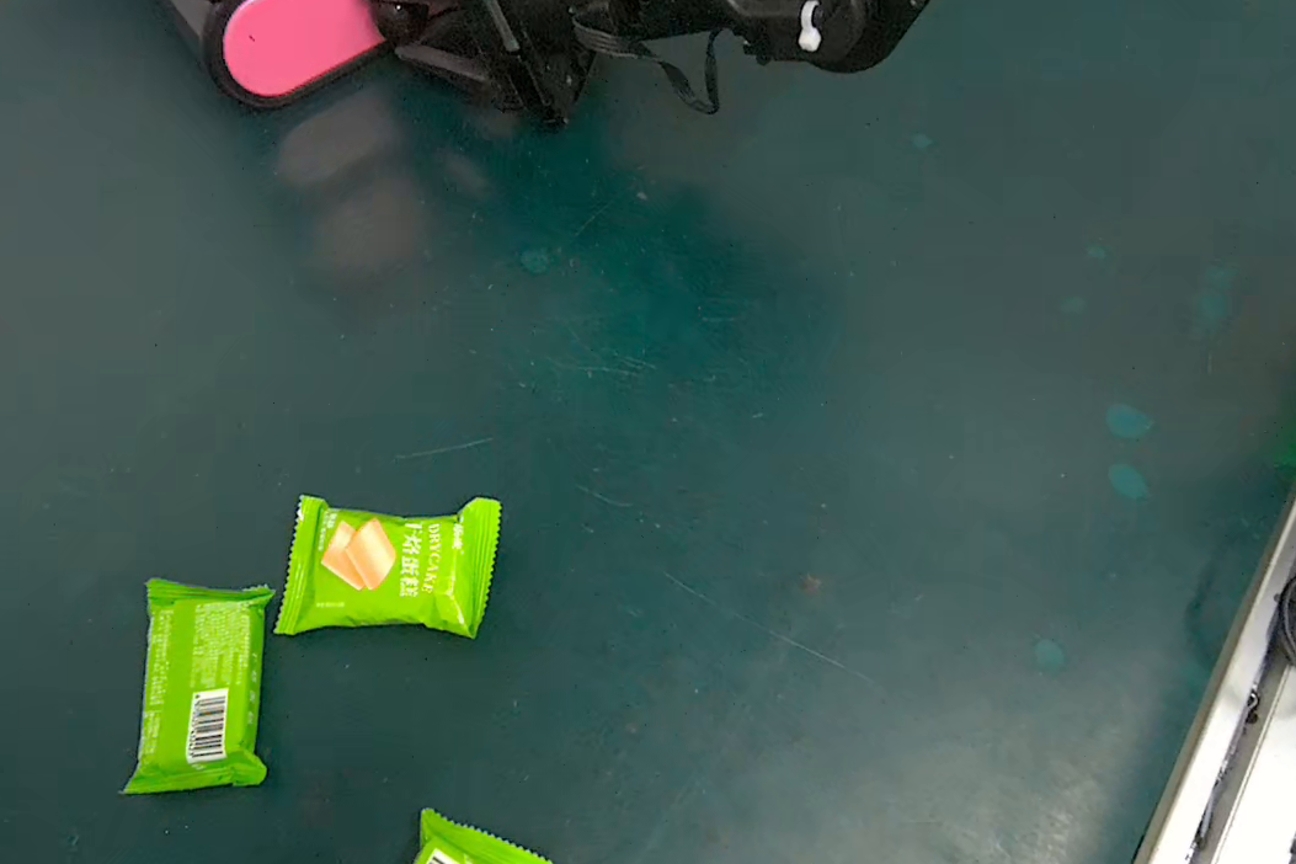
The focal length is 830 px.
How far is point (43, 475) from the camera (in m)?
0.372
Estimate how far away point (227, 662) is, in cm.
32.3
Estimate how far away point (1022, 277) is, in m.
0.393
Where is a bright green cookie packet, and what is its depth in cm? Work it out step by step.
Pixel: (376, 569)
Edges: (289, 564), (492, 567)
Apparent size = sqrt((492 - 289)^2 + (567 - 564)^2) = 203 px
Actual size: about 8.5 cm
Distance = focal length * actual size / apparent size = 830 * 8.5 / 203 = 34.8 cm
